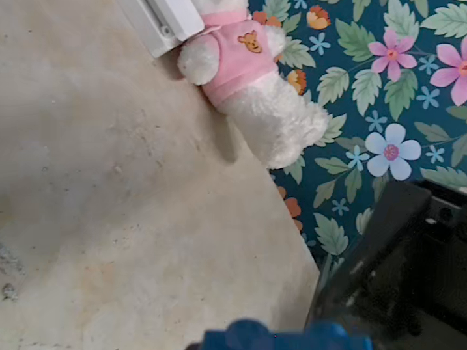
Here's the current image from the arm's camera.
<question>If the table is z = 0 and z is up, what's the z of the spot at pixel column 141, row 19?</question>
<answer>roughly 16 mm</answer>
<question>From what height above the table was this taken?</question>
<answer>roughly 248 mm</answer>
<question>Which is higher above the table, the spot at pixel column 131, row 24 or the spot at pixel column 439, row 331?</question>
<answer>the spot at pixel column 439, row 331</answer>
